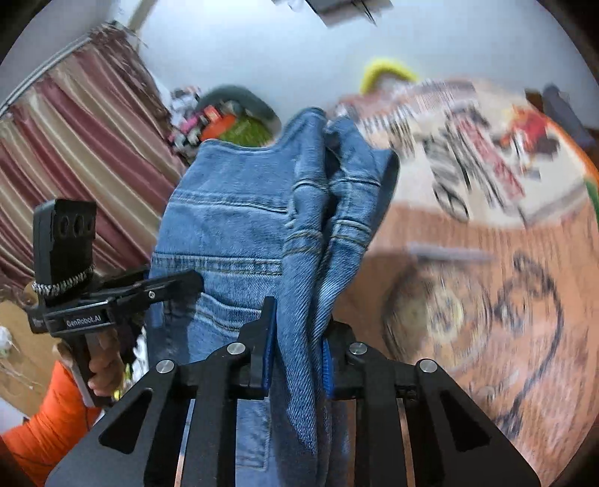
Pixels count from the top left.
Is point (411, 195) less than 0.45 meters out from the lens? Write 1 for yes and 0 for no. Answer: 1
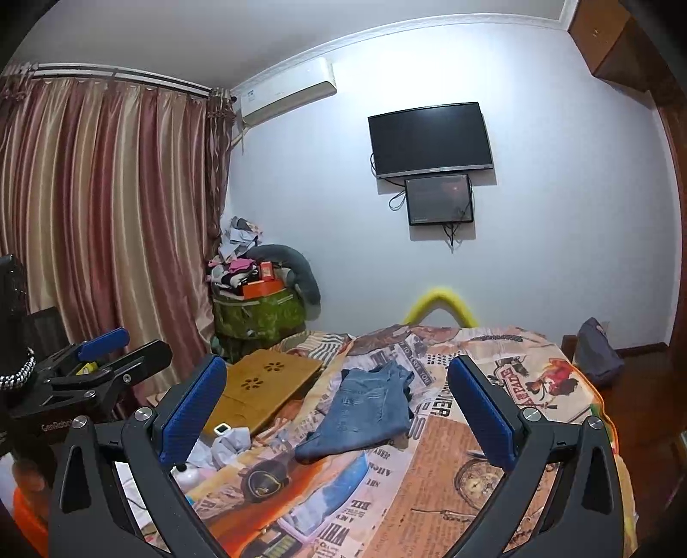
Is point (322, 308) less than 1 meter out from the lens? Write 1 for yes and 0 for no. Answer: 0
